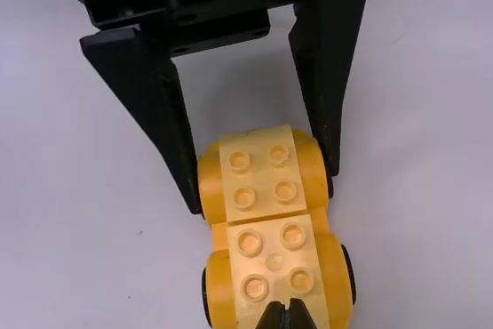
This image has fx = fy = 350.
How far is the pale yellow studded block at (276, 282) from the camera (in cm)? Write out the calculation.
Real size ≈ 3.2 cm
Opposite edges: (233, 288), (320, 277)
Size in pixels = √((320 - 233)² + (288 - 277)²) = 88 px
Depth = focal length · real size / size in pixels = 350 · 3.2 / 88 = 12.7 cm
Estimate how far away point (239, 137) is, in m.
0.148
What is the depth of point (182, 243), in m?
0.171
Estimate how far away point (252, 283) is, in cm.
12.5
